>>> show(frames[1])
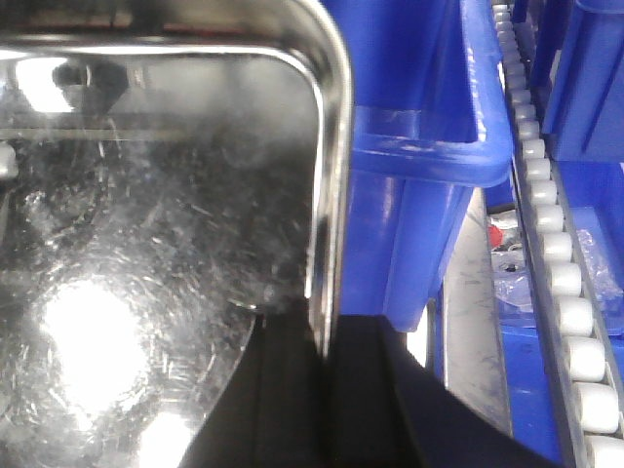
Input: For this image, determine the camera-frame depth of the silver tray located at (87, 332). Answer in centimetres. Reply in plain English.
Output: From the viewpoint of this photo, the silver tray located at (87, 332) is 14.8 centimeters away.
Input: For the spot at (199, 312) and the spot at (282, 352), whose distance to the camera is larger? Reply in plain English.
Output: Given the spot at (199, 312) and the spot at (282, 352), the farther one from the lens is the spot at (199, 312).
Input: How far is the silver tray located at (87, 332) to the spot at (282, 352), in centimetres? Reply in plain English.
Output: Going straight from the silver tray located at (87, 332) to the spot at (282, 352) covers 7.4 centimeters.
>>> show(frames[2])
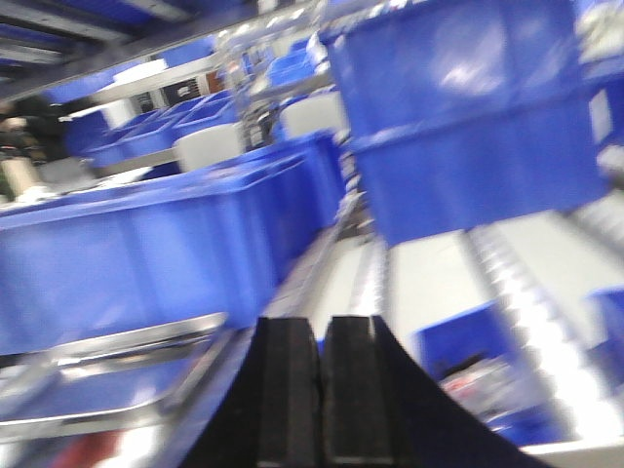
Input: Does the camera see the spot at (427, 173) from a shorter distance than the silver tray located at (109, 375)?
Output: No
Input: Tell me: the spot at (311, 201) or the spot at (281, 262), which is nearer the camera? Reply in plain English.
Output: Of the spot at (311, 201) and the spot at (281, 262), the one in front from the camera's view is the spot at (281, 262).
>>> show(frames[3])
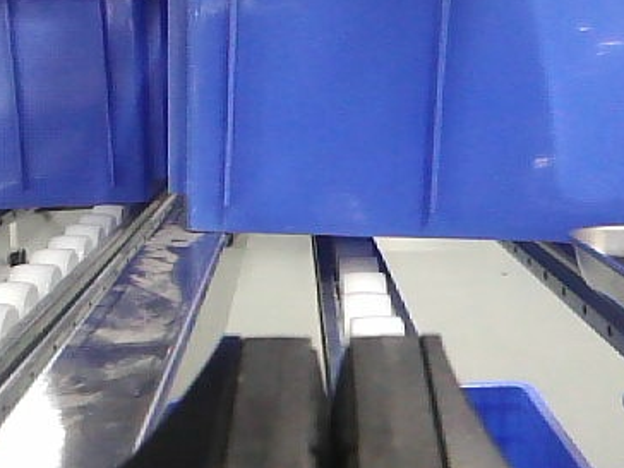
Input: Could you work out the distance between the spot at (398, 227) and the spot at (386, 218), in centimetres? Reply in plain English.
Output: Straight-line distance, the spot at (398, 227) to the spot at (386, 218): 0.8 centimeters.
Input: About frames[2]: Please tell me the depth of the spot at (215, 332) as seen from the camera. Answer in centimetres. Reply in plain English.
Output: Relative to the camera, the spot at (215, 332) sits at a depth of 55.0 centimeters.
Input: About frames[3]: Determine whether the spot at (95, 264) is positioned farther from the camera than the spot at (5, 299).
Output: Yes
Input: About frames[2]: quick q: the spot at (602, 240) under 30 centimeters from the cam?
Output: No
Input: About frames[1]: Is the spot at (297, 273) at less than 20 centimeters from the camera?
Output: Yes
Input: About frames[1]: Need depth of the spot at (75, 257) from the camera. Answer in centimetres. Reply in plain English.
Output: From where the picture was taken, the spot at (75, 257) is about 15.1 centimeters away.
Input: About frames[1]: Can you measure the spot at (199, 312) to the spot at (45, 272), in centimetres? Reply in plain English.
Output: The Euclidean distance from the spot at (199, 312) to the spot at (45, 272) measures 5.1 centimeters.
